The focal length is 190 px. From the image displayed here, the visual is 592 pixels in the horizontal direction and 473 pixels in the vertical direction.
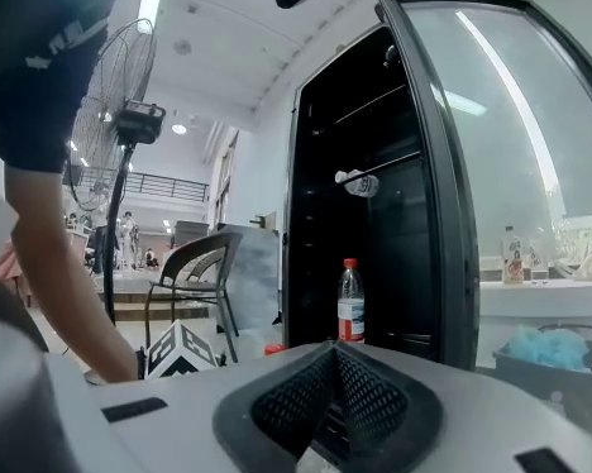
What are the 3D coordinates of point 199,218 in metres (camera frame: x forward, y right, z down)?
(8.469, -4.356, -0.847)

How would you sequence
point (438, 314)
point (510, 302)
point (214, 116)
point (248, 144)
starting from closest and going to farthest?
point (438, 314) < point (510, 302) < point (214, 116) < point (248, 144)

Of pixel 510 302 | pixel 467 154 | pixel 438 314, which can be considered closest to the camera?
pixel 438 314

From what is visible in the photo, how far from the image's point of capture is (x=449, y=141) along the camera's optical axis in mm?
147

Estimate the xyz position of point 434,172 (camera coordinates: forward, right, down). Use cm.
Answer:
(15.3, 13.3, -6.6)

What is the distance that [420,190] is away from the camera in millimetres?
490

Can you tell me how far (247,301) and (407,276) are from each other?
1.329m

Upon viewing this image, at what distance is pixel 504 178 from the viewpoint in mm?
540

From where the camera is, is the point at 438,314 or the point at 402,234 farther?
the point at 402,234

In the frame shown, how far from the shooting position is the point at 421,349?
1.235 ft

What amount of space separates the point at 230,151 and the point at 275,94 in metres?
5.089

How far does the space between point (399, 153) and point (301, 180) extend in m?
0.363

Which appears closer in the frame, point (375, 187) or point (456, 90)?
point (375, 187)

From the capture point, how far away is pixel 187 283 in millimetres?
1017

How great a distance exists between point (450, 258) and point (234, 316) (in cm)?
158.2

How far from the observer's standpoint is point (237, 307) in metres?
1.472

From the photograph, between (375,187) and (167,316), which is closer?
(375,187)

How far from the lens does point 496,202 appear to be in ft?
1.845

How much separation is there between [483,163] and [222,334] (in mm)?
1973

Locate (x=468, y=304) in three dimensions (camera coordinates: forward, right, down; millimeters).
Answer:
(120, 151, 59)

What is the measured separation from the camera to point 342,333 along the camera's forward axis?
1.327 feet

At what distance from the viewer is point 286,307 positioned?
43.6cm

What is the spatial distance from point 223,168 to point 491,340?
8.750m
